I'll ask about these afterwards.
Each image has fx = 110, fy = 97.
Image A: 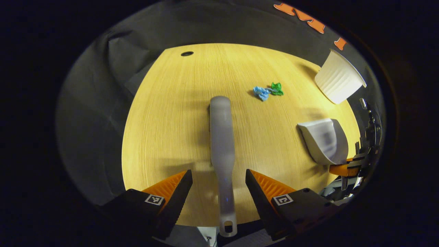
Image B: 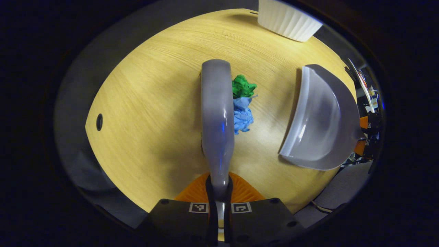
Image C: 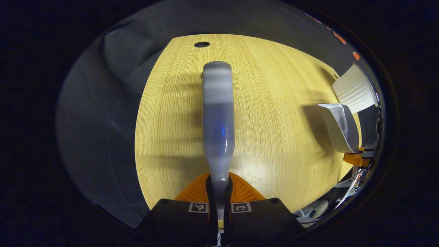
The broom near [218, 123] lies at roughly 4.2 inches from the camera.
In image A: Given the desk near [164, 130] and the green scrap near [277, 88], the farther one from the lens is the green scrap.
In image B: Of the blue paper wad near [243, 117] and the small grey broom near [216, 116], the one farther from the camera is the blue paper wad.
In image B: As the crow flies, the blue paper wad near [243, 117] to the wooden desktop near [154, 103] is 6.3 inches.
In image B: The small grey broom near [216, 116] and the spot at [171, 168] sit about 5.5 inches from each other.
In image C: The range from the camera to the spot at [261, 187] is 6.4 inches.
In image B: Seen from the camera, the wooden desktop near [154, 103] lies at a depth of 6.9 inches.
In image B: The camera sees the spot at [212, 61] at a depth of 4.2 inches.
